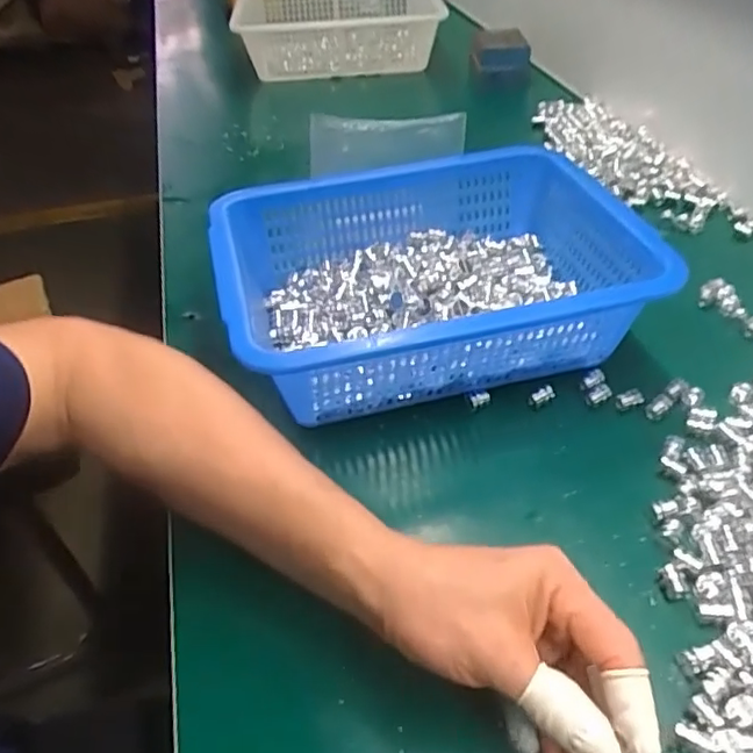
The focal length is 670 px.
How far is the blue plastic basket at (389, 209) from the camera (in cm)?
50.7
